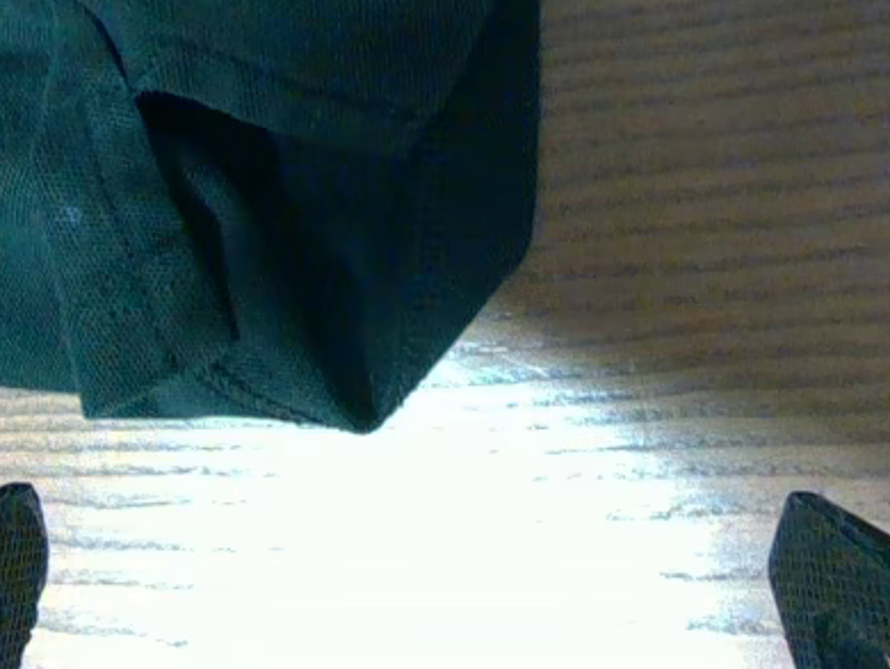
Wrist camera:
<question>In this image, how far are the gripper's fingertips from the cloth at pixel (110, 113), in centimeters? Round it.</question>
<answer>around 9 centimetres</answer>
